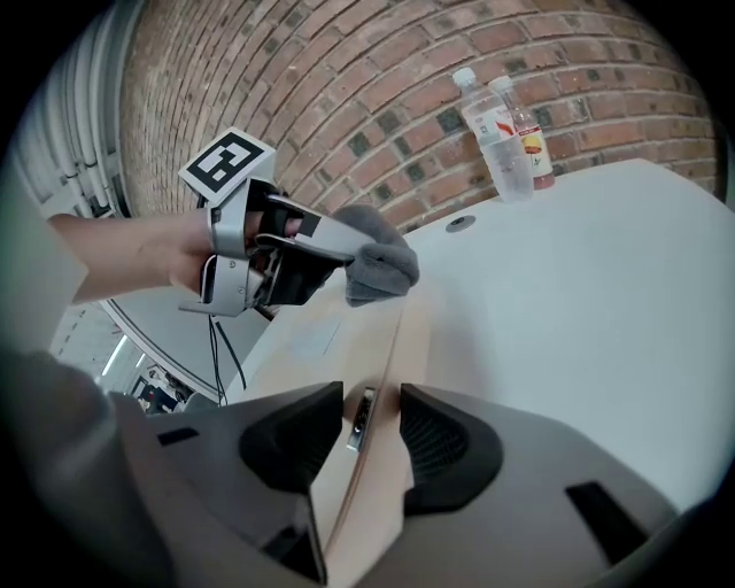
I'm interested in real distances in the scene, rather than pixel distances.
Query: Please compute the straight-line distance between the point at x=286, y=312 and the point at x=502, y=366.
Result: 66.1 cm.
Query: Point to the cloth.
Result: x=380, y=265
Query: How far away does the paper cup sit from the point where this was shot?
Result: This photo doesn't show any paper cup.
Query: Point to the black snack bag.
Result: The camera can't see the black snack bag from here.
Query: In this image, is the point at x=329, y=192 over 80 cm away from the camera? Return a boolean.
Result: False
